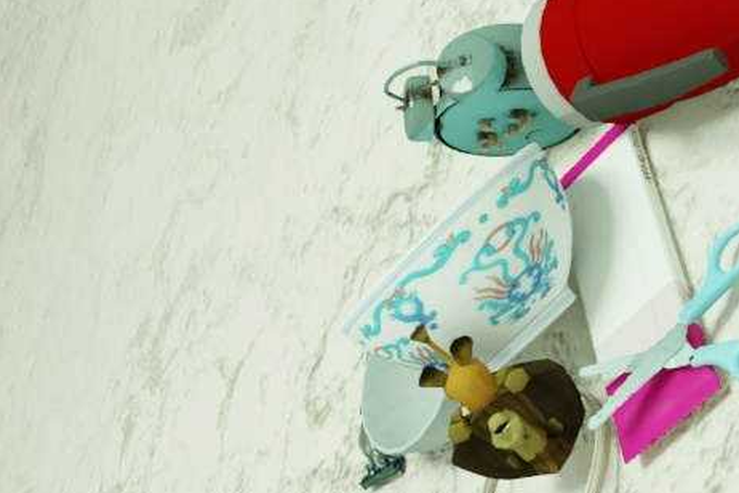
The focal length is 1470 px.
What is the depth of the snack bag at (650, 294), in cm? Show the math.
Edge pixels: (597, 160), (674, 429)
Physical size ~ 14.6 cm
Size in the image = sqrt((674 - 597)**2 + (429 - 160)**2) = 280 px
Distance from the camera = focal length * physical size / size in the image = 1470 * 14.6 / 280 = 76.7 cm
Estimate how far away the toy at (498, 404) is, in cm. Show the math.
Edge pixels: (421, 386), (576, 386)
Physical size ~ 7.8 cm
Size in the image = 576 - 421 = 155 px
Distance from the camera = focal length * physical size / size in the image = 1470 * 7.8 / 155 = 74.0 cm
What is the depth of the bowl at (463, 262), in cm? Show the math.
Edge pixels: (368, 352), (559, 179)
Physical size ~ 13.7 cm
Size in the image = sqrt((559 - 368)**2 + (352 - 179)**2) = 258 px
Distance from the camera = focal length * physical size / size in the image = 1470 * 13.7 / 258 = 78.1 cm
